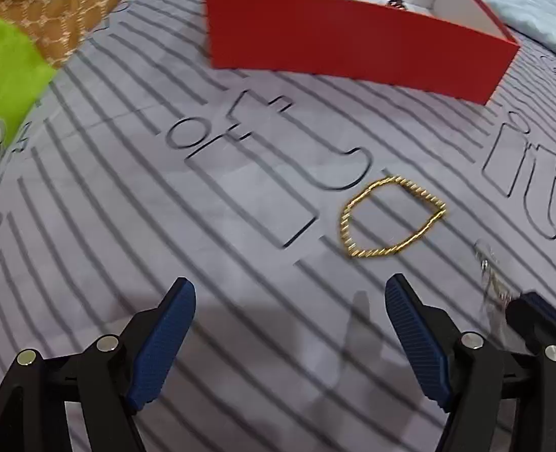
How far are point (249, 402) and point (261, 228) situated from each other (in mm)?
84

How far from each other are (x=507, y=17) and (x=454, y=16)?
6.35 inches

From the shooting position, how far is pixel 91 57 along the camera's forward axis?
8.24 inches

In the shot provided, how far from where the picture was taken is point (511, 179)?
17.5 centimetres

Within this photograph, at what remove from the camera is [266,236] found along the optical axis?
0.154 meters

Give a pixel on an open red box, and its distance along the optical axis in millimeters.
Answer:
(354, 43), 175 millimeters

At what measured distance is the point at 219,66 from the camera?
0.203 m

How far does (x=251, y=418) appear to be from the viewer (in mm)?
119

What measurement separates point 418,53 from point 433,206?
0.107 meters

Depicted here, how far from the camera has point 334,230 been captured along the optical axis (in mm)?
157

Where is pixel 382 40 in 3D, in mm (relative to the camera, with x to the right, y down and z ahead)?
(68, -120, 169)

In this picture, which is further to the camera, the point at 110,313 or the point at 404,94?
the point at 404,94

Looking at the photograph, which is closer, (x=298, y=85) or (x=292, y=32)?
(x=292, y=32)

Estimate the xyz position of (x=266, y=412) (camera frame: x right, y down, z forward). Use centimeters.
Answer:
(-0.6, 8.3, 12.1)

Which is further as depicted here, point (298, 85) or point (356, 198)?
point (298, 85)

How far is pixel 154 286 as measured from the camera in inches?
5.56

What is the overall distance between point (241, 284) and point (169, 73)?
16.2 cm

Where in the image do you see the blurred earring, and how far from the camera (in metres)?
(488, 272), 0.149 metres

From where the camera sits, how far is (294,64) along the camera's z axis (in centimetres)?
19.8

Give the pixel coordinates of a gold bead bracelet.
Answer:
(345, 223)
